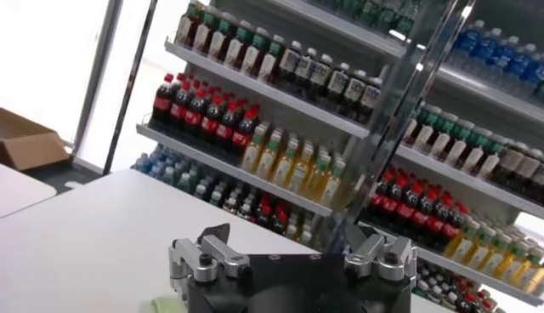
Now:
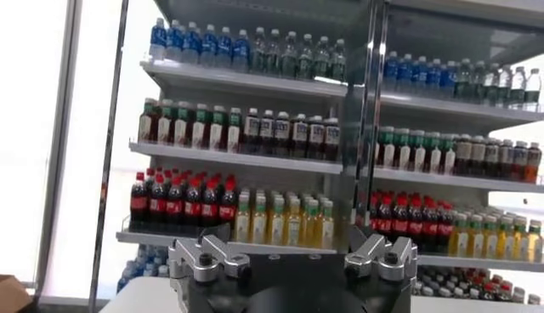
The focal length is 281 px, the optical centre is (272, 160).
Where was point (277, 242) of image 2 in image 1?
[278, 183]
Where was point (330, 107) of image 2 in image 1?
[383, 67]
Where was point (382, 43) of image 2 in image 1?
[468, 6]
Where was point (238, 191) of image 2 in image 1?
[257, 123]
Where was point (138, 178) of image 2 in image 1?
[166, 79]
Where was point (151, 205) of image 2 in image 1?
[172, 109]
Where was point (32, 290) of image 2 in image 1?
[70, 149]
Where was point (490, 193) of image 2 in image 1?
[521, 213]
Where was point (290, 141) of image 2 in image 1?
[323, 89]
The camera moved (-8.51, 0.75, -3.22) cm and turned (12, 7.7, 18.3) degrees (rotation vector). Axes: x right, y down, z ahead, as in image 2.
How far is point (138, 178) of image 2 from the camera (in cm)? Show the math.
In image 1: (166, 79)
Lens distortion: small
Without the rotation = (166, 79) rotated by (-12, -7.7, -18.3) degrees = (112, 180)
Disparity in x = 112 − 138 = -26 px
Pixels from centre = 112 − 272 = -160 px
Depth = (focal length × move right − pixels from centre × move ahead) ÷ disparity = (281 × (-8.51) − (-160) × (-3.22)) ÷ (-26) = (-2391.31 − 515.2) ÷ (-26) = -2906.51 ÷ (-26) = 111.8 cm
